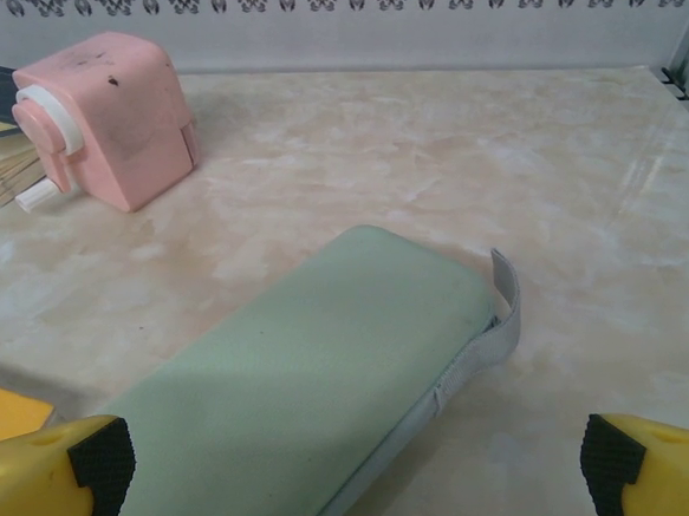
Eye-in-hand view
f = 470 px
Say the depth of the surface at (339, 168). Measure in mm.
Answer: 301 mm.
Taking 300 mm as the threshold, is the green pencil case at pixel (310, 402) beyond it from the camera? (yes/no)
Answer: No.
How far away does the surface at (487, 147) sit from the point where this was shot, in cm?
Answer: 31.4 cm.
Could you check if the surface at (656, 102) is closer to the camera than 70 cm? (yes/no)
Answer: Yes.
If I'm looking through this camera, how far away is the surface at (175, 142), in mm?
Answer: 276 mm.
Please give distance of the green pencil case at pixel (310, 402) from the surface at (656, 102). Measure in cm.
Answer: 36.0 cm.
